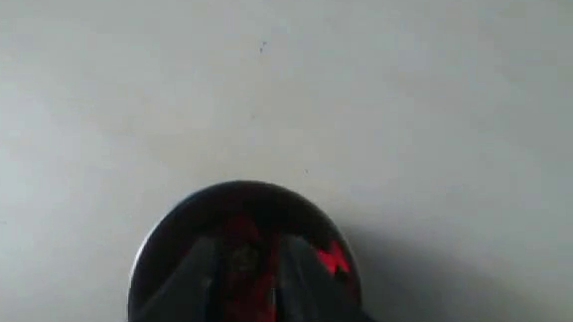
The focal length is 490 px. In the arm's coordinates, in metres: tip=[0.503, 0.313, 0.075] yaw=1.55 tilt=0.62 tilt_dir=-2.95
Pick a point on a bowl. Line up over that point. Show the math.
Bowl: pixel (273, 206)
Spot straight below the gripper: (279, 267)
Error right in the picture: about 0.003 m
Error up in the picture: about 0.019 m
Picture right, in the arm's axes = (cos(yaw), sin(yaw)) = (cos(1.55), sin(1.55)) = (0.021, 1.000)
Picture up, in the arm's axes = (-sin(yaw), cos(yaw)) = (-1.000, 0.021)
Move = error right * picture right + error up * picture up = 0.003 * (0.021, 1.000) + 0.019 * (-1.000, 0.021) = (-0.019, 0.003) m
Goal = tip + move = (0.503, 0.313) + (-0.019, 0.003) = (0.484, 0.316) m
Length of the move = sqrt((-0.019)^2 + 0.003^2) = 0.019 m
Lined up before the move (within 0.02 m)? 0.019 < 0.02, so yes
